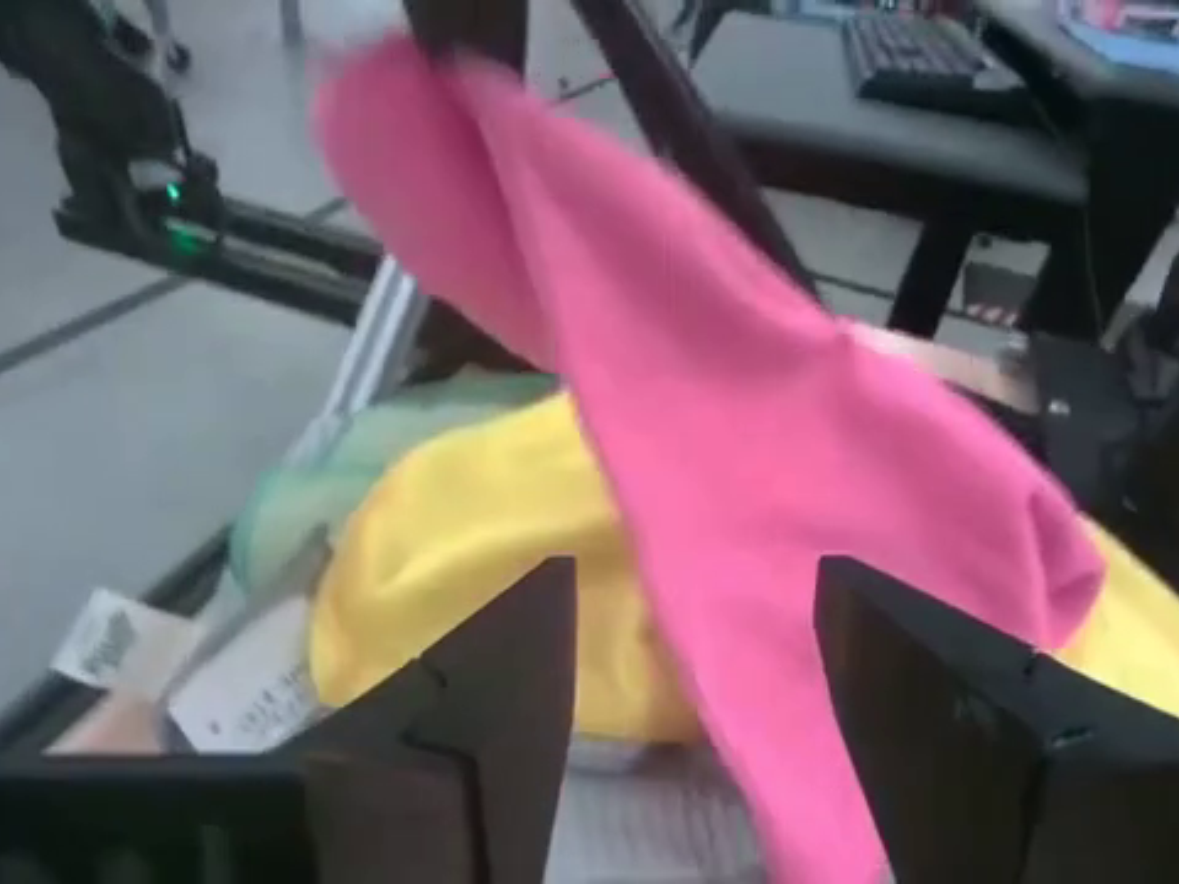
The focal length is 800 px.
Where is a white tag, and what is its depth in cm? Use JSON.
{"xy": [131, 642], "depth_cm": 22.2}
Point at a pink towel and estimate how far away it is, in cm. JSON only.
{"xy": [792, 453], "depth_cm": 23.5}
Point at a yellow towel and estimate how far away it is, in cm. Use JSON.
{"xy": [485, 504], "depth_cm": 29.0}
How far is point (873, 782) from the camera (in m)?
0.089
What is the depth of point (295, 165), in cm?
271.6
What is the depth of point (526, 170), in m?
0.165
